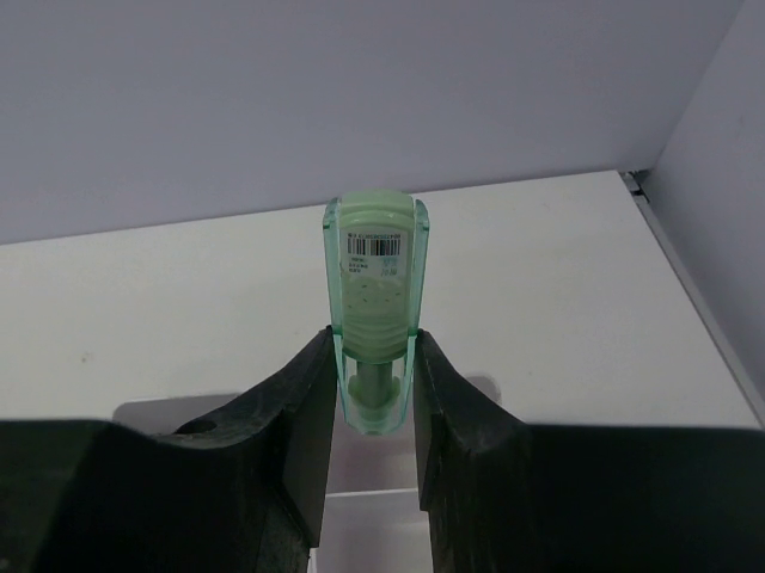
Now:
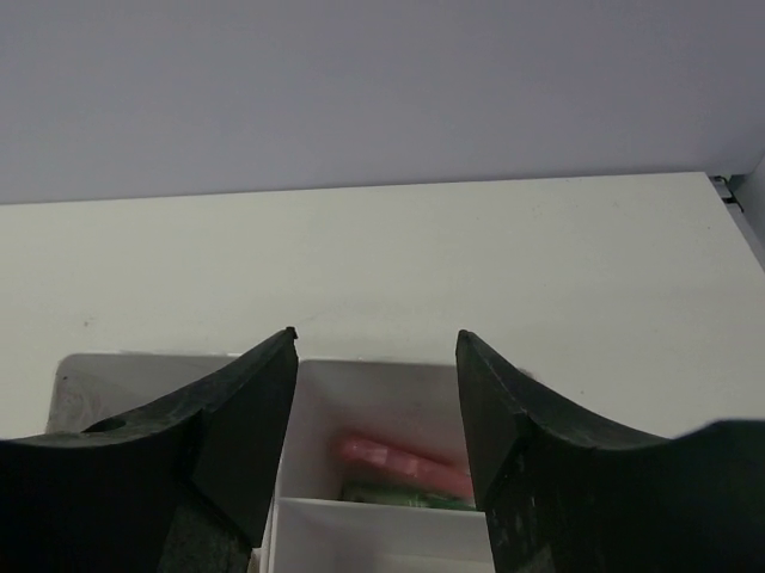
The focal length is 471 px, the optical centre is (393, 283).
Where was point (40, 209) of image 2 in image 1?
[8, 251]
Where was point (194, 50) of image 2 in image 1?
[161, 101]
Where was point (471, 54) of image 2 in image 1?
[415, 90]
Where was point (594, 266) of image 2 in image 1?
[532, 263]
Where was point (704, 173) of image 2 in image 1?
[616, 171]
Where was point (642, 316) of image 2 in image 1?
[573, 303]
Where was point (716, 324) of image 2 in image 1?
[631, 303]
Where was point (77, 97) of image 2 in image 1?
[45, 148]
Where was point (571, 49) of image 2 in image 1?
[499, 81]
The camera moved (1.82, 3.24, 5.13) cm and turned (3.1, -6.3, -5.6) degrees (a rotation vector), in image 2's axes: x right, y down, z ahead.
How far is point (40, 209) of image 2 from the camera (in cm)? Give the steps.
Same point in image 1: (8, 251)
Lens distortion: small
Without the rotation = (8, 251) rotated by (-3.1, 6.3, 5.6) degrees = (92, 246)
Shift in x = 92 − 40 = 52 px
Pixels from centre = 92 − 393 = -301 px
Depth = (focal length × move right − pixels from centre × move ahead) ÷ shift = (471 × 1.82 − (-301) × 5.13) ÷ 52 = (857.22 − (-1544.13)) ÷ 52 = 2401.35 ÷ 52 = 46.2 cm
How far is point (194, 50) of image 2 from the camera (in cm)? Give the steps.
Same point in image 1: (161, 101)
Lens distortion: small
Without the rotation = (161, 101) rotated by (-3.1, 6.3, 5.6) degrees = (242, 119)
Shift in y = 119 − 50 = 69 px
Pixels from centre = 119 − 283 = -164 px
Depth = (focal length × move down − pixels from centre × move ahead) ÷ shift = (471 × 3.24 − (-164) × 5.13) ÷ 69 = (1526.04 − (-841.32)) ÷ 69 = 2367.36 ÷ 69 = 34.3 cm
